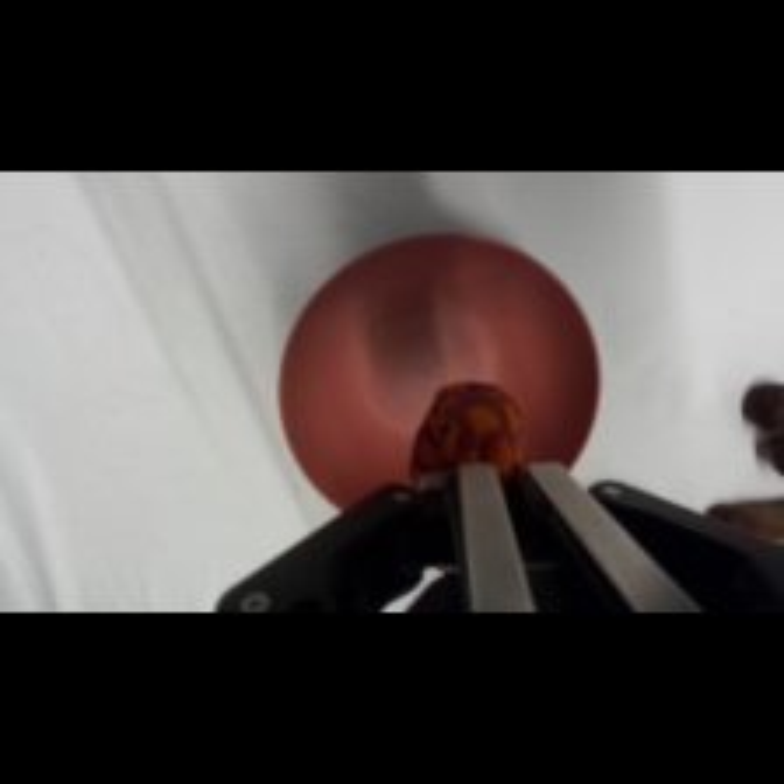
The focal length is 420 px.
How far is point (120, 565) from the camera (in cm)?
33.1
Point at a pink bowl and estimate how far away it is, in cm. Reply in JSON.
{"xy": [369, 355], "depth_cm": 28.1}
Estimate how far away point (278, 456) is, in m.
0.304
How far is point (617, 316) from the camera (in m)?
0.276
